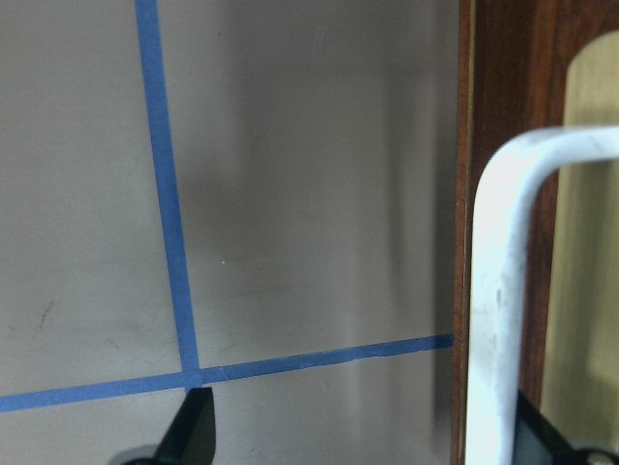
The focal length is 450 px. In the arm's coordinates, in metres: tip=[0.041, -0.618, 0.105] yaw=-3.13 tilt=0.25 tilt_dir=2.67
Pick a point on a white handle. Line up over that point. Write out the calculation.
White handle: pixel (513, 178)
Where the gripper would land: (292, 291)
Gap right in the image: about 0.043 m
Gap up in the image: about 0.078 m
Image right, in the arm's axes = (cos(yaw), sin(yaw)) = (cos(-3.13), sin(-3.13)) = (-1.000, -0.012)
Image up, in the arm's axes = (-sin(yaw), cos(yaw)) = (0.012, -1.000)
Move = gap right * image right + gap up * image up = 0.043 * (-1.000, -0.012) + 0.078 * (0.012, -1.000) = (-0.042, -0.079) m
New position = tip + move = (0.041, -0.618) + (-0.042, -0.079) = (-0.001, -0.697) m
Distance to move = sqrt((-0.042)^2 + (-0.079)^2) = 0.089 m
Already lined up (within 0.02 m)? 0.089 >= 0.02, so no
